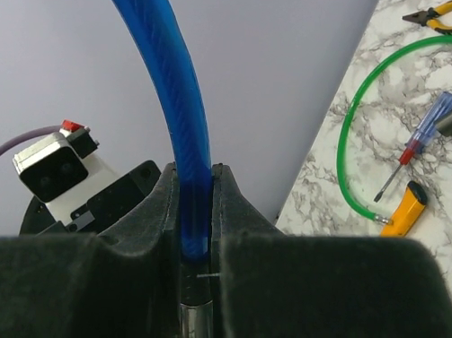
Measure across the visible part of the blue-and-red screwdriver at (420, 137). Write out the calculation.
Actual size: about 19.5 cm
Opposite edges: (377, 201), (451, 93)
Size in the image = sqrt((451 - 377)^2 + (201 - 93)^2) = 131 px
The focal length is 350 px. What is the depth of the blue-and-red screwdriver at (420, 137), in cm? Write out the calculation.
Depth = focal length * actual size / size in the image = 350 * 19.5 / 131 = 52.1 cm
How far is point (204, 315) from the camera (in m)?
0.106
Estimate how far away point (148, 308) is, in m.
0.061
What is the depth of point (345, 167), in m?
0.676
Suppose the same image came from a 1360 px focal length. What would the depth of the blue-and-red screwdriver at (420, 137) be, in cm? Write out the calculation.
Depth = focal length * actual size / size in the image = 1360 * 19.5 / 131 = 202.4 cm
